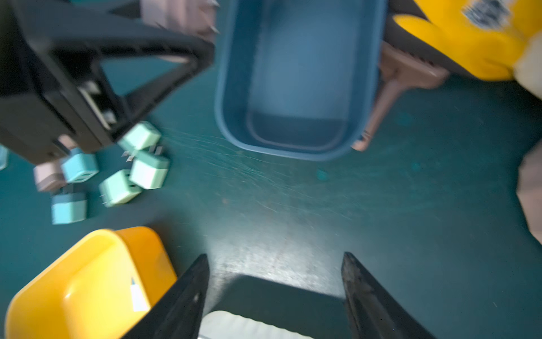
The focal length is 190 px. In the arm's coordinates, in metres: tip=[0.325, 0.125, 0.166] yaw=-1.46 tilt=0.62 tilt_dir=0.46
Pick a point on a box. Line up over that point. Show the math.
Box: pixel (225, 87)
Spot straight below the gripper: (300, 217)
Gap right in the picture ≈ -0.081 m
Gap up in the picture ≈ 0.145 m
Picture right, in the arm's axes = (cos(yaw), sin(yaw)) = (cos(-1.46), sin(-1.46)) = (0.111, -0.994)
Picture up, in the arm's axes = (-sin(yaw), cos(yaw)) = (0.994, 0.111)
Move = gap right × picture right + gap up × picture up = -0.081 × (0.111, -0.994) + 0.145 × (0.994, 0.111) = (0.135, 0.097) m
Goal = tip + move = (0.325, 0.125) + (0.135, 0.097) = (0.460, 0.222) m
Length of the move = √(0.135² + 0.097²) = 0.166 m
Lined up already (within 0.02 m)? 0.166 ≥ 0.02, so no
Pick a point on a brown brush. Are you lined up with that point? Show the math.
Brown brush: pixel (404, 73)
Spot straight below the gripper: (300, 217)
Gap right in the picture ≈ 0.126 m
Gap up in the picture ≈ 0.164 m
Picture right, in the arm's axes = (cos(yaw), sin(yaw)) = (cos(-1.46), sin(-1.46)) = (0.111, -0.994)
Picture up, in the arm's axes = (-sin(yaw), cos(yaw)) = (0.994, 0.111)
Move = gap right × picture right + gap up × picture up = 0.126 × (0.111, -0.994) + 0.164 × (0.994, 0.111) = (0.177, -0.107) m
Goal = tip + move = (0.325, 0.125) + (0.177, -0.107) = (0.502, 0.018) m
Length of the move = √(0.177² + (-0.107)²) = 0.207 m
Lined up (within 0.02 m)? 0.207 ≥ 0.02, so no
